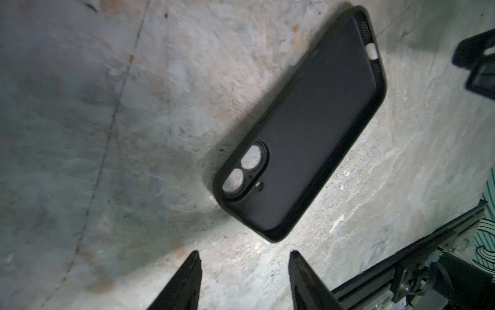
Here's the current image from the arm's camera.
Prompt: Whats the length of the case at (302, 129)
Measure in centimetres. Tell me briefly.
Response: Roughly 15.9 cm.

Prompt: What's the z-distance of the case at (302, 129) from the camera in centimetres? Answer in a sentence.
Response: That's 12.2 cm.

